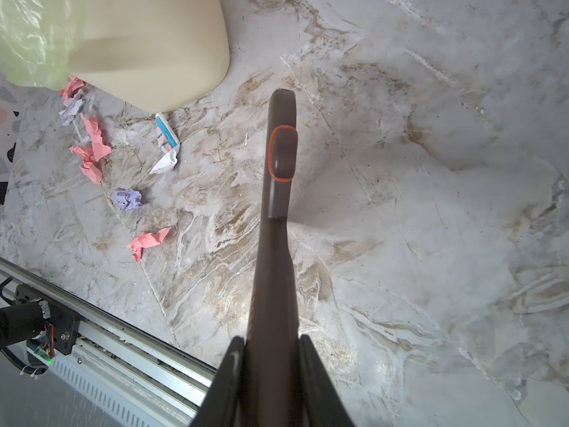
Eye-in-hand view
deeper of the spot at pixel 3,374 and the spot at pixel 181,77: the spot at pixel 3,374
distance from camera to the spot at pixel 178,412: 344 mm
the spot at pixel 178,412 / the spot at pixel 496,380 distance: 392 mm
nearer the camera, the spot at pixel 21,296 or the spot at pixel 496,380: the spot at pixel 496,380
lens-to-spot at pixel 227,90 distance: 363 mm
